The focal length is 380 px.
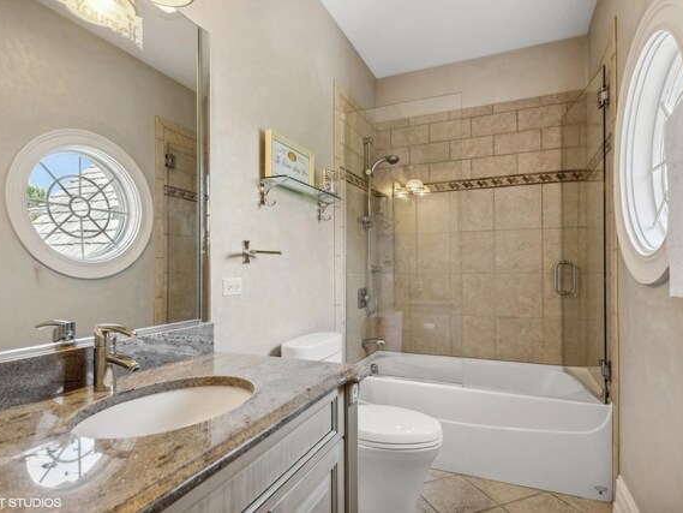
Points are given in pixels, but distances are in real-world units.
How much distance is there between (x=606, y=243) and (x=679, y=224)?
1.19 metres

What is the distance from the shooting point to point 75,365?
1002 mm

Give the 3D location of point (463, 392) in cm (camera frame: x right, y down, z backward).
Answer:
(75, 83, -231)

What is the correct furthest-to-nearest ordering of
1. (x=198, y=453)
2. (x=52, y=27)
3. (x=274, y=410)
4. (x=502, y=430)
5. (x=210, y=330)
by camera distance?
1. (x=502, y=430)
2. (x=210, y=330)
3. (x=52, y=27)
4. (x=274, y=410)
5. (x=198, y=453)

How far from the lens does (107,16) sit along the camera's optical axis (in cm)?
116

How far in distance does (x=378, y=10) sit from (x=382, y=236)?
1.54 meters

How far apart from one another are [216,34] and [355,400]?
1532 mm

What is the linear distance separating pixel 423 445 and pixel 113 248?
56.3 inches

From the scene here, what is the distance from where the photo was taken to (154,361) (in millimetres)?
1222

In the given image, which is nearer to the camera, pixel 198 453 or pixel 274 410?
pixel 198 453

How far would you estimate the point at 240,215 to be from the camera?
1.69 metres

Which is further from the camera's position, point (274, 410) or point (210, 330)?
point (210, 330)

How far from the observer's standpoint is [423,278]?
111 inches

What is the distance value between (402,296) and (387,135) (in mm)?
1219

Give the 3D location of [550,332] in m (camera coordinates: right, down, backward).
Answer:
(1.60, 0.58, -2.87)

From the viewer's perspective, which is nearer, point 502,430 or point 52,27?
point 52,27

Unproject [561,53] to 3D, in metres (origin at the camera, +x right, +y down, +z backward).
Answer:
(1.70, -1.57, -2.90)

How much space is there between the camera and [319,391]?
1.01 metres

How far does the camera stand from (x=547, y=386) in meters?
2.74

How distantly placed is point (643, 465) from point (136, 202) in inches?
87.4

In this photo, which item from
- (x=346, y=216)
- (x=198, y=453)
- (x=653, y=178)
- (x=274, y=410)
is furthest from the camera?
(x=346, y=216)

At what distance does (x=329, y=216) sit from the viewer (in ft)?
8.42

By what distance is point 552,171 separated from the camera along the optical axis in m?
2.89
